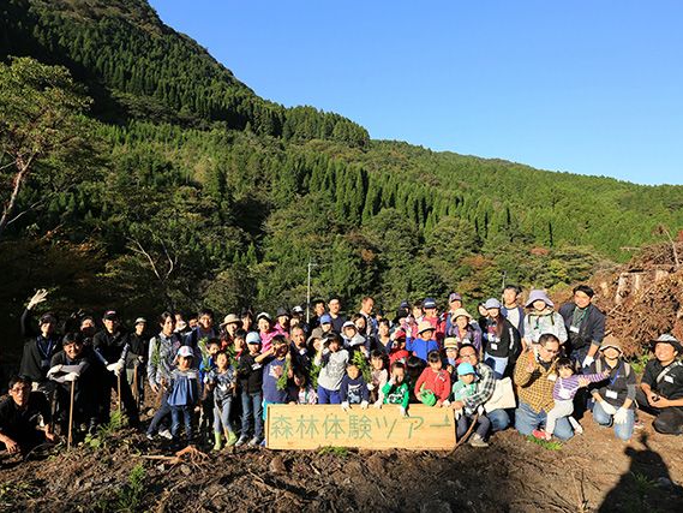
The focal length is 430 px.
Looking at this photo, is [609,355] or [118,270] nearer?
[609,355]

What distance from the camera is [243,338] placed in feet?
17.6

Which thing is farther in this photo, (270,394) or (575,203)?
(575,203)

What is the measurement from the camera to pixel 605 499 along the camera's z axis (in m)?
4.08

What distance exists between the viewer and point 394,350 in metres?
6.11

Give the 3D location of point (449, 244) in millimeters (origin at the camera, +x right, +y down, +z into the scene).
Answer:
(14187, -1593, 57756)

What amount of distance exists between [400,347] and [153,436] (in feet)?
11.1

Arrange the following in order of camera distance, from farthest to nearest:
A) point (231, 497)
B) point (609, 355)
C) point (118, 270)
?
point (118, 270), point (609, 355), point (231, 497)

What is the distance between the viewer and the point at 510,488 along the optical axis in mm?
4119

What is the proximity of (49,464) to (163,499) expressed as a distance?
1631 mm

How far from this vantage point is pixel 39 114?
11703 millimetres

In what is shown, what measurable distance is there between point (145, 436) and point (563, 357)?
500 centimetres

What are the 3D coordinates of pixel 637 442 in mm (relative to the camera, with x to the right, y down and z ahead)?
(3400, 2137, 5121)

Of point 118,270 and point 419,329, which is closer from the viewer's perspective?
point 419,329

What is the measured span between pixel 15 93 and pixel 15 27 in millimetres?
76158

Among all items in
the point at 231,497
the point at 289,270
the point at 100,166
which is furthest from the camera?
the point at 289,270

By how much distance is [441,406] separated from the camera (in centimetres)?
491

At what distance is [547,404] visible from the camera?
5090mm

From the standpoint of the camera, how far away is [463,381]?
501cm

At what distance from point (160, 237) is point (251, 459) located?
21.5m

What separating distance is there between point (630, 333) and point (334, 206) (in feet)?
196

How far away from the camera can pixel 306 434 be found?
15.7 ft

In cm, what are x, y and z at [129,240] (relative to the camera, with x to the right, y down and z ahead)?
(-1242, -92, 2481)
